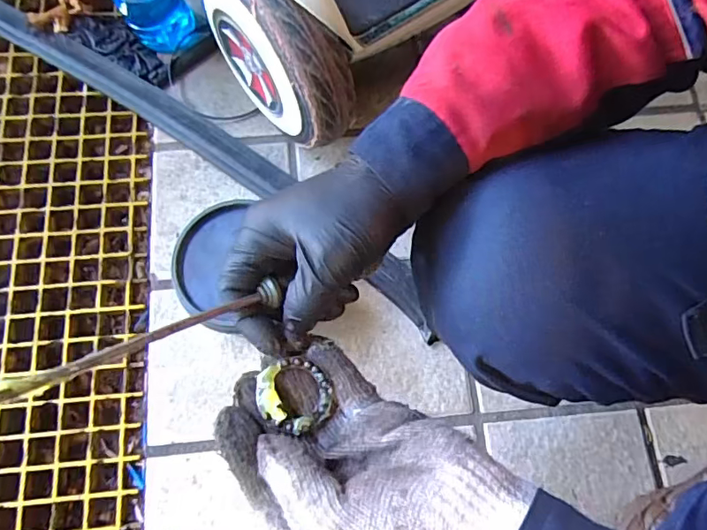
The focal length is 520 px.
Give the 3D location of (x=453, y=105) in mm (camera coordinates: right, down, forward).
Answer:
(57, -91, 297)

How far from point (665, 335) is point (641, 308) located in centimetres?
2.5

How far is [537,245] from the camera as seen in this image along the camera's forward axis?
0.286 meters

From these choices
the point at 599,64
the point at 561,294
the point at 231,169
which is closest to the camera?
the point at 561,294

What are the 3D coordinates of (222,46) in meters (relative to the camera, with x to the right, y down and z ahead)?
(-0.177, -0.294, 0.701)

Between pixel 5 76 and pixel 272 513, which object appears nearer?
pixel 272 513

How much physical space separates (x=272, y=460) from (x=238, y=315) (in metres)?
0.087

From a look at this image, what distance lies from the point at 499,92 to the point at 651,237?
0.118 m

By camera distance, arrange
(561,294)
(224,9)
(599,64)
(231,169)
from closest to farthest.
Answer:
(561,294)
(599,64)
(224,9)
(231,169)

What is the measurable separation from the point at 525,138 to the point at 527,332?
116 mm

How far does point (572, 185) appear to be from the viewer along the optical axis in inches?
11.82

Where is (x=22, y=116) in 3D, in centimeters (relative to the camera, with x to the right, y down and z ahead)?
(-50.4, -22.6, 78.8)

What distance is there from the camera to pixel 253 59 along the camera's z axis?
0.651 meters

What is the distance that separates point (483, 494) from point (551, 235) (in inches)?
5.46

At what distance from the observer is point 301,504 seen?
25.7 centimetres

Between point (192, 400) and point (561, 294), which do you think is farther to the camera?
point (192, 400)

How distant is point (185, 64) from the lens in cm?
82.5

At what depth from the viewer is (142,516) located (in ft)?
2.052

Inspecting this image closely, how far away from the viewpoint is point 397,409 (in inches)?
12.01

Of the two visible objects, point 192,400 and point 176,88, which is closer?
point 192,400

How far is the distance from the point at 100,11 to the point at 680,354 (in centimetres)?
94.9

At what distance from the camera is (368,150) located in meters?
0.308

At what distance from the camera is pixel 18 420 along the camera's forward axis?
65.6 centimetres
